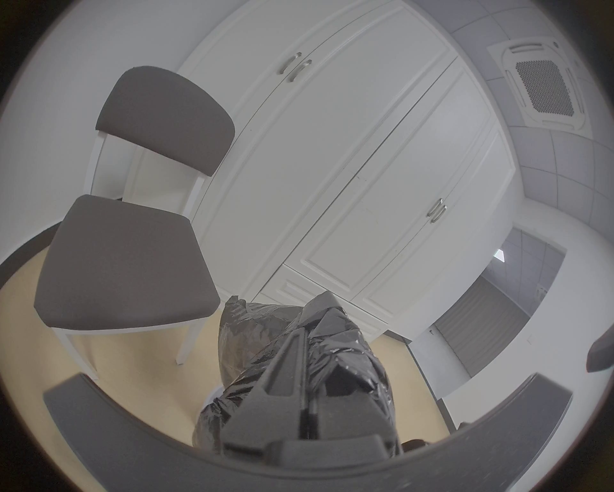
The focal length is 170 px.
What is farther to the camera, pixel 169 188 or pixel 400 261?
pixel 400 261

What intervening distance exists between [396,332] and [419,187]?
202.5cm

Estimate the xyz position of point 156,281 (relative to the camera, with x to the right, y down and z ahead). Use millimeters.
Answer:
(-306, 70, 262)

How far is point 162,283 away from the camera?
271 mm

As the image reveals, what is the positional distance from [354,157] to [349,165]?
3.5cm

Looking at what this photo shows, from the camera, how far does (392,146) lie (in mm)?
510

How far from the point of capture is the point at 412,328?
189.9 centimetres

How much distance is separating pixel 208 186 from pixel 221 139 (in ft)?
0.600

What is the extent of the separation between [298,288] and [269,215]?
34.5cm

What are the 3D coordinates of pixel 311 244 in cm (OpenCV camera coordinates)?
(1.8, -1.1, 65.4)

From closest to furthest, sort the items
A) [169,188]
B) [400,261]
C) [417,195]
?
[169,188], [417,195], [400,261]

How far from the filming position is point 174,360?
1.452 ft

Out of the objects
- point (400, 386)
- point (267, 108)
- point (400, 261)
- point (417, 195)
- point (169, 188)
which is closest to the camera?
point (267, 108)

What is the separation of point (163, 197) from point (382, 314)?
4.022 ft

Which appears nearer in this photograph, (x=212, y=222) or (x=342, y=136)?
(x=342, y=136)

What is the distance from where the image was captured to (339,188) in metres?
0.570

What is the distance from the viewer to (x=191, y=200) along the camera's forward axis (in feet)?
1.576

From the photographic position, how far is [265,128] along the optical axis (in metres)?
0.466

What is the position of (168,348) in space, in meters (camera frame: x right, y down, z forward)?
(-0.537, 0.394, 0.459)

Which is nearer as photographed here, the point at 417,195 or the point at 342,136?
the point at 342,136

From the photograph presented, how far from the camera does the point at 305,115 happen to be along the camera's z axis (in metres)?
0.456

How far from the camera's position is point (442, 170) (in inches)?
21.54

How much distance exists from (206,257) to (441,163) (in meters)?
1.080
